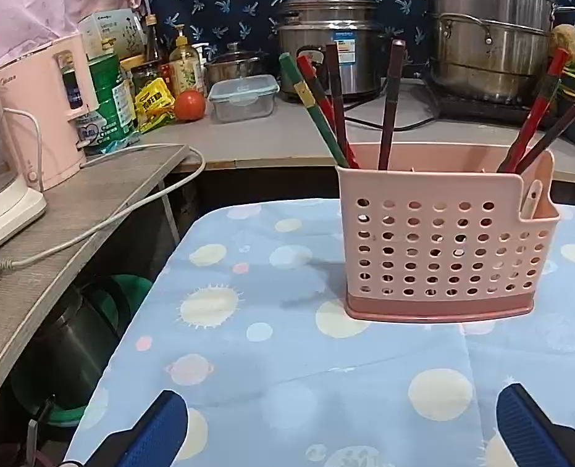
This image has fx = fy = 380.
Q: From the camera, how far is the spot at pixel (390, 319)? Roughly is fine.
A: Approx. 33 cm.
Q: What's the depth to the spot at pixel (373, 132)? Roughly is fine.
A: Approx. 65 cm.
Q: Is the camera closer to the spot at pixel (533, 387) than to the spot at pixel (334, 317)? Write 1 for yes and 0 for no.
A: 1
Q: How much farther into the scene does the spot at pixel (147, 73) lie than the spot at pixel (516, 148)? Roughly is fine.
A: Approx. 64 cm.
Q: How far off is the spot at pixel (151, 256) from whoever took this picture? Roughly is fine.
A: Approx. 71 cm.
